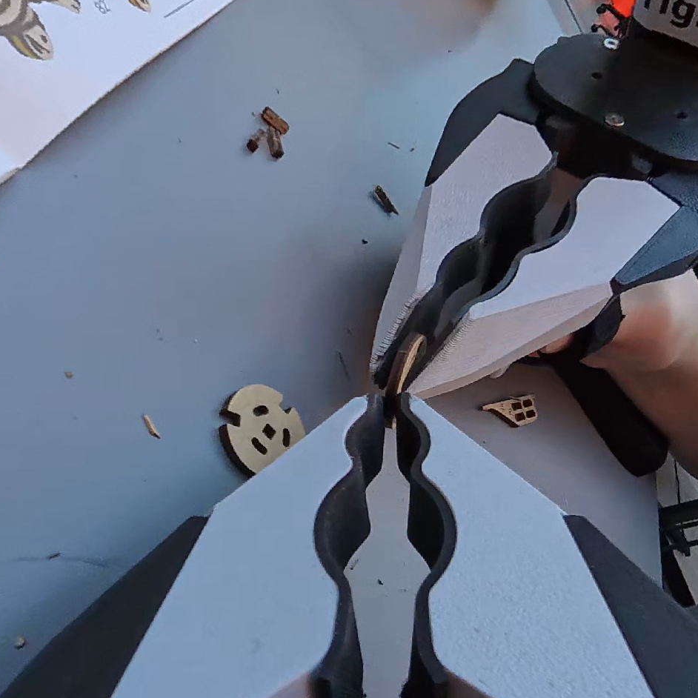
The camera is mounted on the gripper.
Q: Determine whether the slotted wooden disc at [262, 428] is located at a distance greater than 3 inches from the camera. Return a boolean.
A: true
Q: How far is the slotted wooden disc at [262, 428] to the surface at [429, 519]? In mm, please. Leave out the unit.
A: 59
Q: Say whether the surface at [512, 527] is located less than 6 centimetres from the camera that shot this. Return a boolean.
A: false
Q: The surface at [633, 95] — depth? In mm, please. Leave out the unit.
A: 203
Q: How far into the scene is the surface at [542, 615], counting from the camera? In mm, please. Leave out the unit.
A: 71
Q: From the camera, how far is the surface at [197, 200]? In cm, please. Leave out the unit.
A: 16.7
